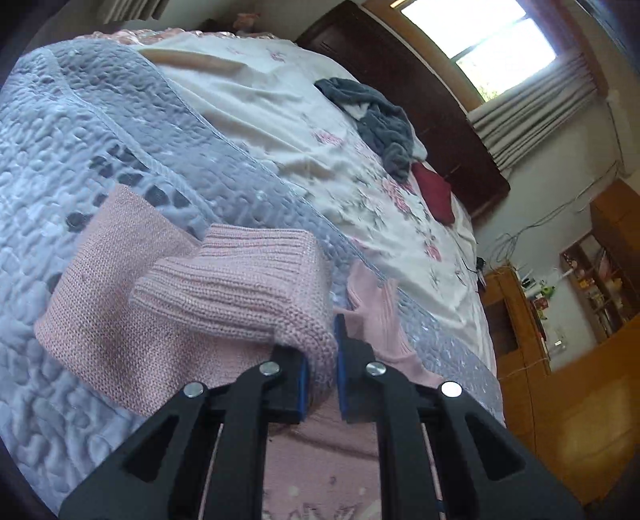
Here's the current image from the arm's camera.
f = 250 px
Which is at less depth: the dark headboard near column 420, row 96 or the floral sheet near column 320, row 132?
The floral sheet.
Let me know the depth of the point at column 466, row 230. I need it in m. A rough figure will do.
1.26 m.
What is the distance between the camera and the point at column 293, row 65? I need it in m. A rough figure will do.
0.77 m.
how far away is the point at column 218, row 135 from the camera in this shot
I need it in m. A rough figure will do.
0.31 m.
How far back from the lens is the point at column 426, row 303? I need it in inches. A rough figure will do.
22 in.
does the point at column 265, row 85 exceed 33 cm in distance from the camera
Yes.
